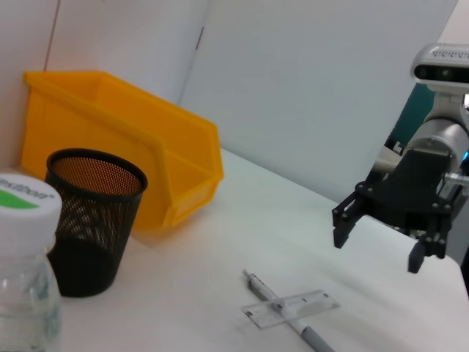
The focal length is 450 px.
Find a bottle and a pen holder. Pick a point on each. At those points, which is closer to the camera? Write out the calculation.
Bottle: pixel (30, 203), depth ≈ 16.1 cm
Pen holder: pixel (83, 270), depth ≈ 37.2 cm
Comparison: 16.1 < 37.2
Closer to the camera: bottle
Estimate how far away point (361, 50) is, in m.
0.78
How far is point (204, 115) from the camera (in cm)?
91.4
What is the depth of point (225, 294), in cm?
45.8
